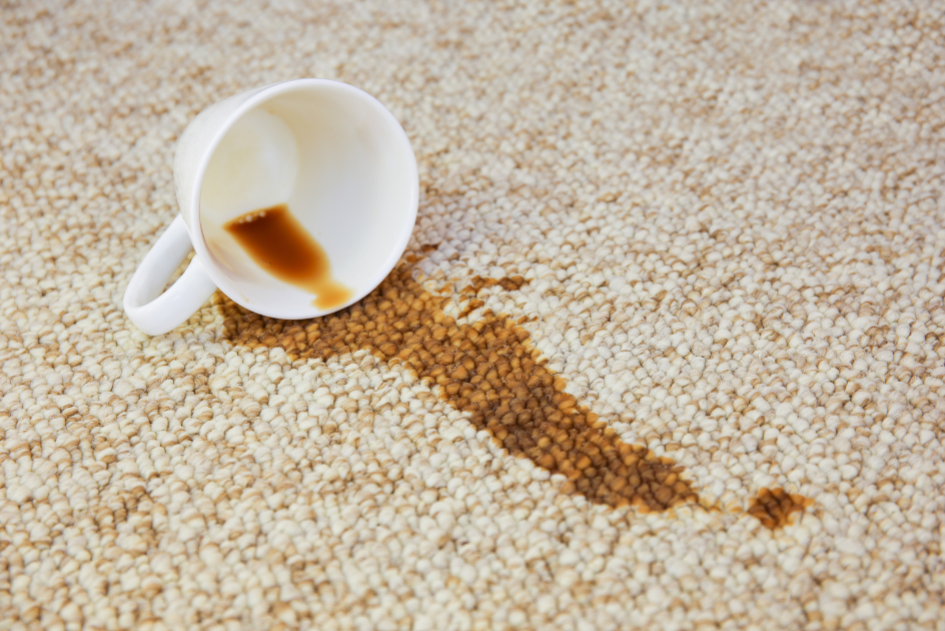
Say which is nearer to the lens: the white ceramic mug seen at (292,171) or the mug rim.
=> the mug rim
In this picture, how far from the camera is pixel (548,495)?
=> 0.358 m
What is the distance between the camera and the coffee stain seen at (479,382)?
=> 0.391 m
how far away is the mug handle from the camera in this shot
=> 0.398 m
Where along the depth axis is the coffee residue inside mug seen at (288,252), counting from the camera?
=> 0.410 m
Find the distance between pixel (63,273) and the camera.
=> 0.433 m
